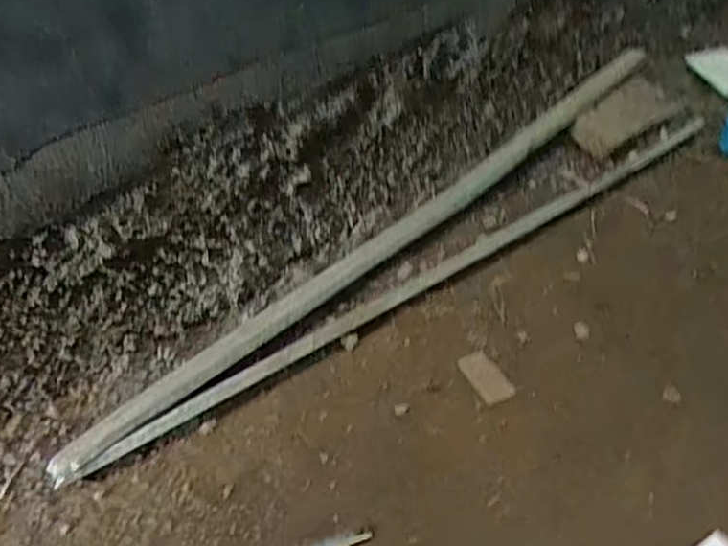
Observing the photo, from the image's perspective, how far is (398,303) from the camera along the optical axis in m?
0.834

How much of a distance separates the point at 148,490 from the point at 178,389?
0.105 m

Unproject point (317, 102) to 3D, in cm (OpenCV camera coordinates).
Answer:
(-5.1, -18.7, 72.9)

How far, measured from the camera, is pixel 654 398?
2.397 ft

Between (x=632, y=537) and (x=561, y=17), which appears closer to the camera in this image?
(x=632, y=537)

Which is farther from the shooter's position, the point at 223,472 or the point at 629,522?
the point at 223,472

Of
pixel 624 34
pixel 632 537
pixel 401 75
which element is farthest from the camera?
pixel 624 34

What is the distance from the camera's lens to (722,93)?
1168 mm

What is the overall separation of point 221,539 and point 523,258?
51.3cm

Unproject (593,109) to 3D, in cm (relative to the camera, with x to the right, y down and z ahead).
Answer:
(36.7, -26.2, 107.5)

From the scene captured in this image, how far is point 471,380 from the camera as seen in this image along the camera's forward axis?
75.3 centimetres

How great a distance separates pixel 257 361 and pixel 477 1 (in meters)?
0.504

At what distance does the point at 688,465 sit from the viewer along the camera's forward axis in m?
0.662

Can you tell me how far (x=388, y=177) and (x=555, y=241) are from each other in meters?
0.243

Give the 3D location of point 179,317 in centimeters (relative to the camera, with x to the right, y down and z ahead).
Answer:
(-21.3, 5.1, 76.7)

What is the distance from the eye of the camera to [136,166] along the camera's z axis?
0.632 meters

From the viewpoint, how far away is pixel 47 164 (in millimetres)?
544

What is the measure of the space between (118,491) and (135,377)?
0.127m

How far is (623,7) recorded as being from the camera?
1.104 meters

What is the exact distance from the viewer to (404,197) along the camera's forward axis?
3.049ft

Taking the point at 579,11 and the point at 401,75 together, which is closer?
the point at 401,75

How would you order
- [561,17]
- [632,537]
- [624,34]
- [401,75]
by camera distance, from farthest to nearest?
[624,34] → [561,17] → [401,75] → [632,537]

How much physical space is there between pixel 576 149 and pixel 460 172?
0.672 ft
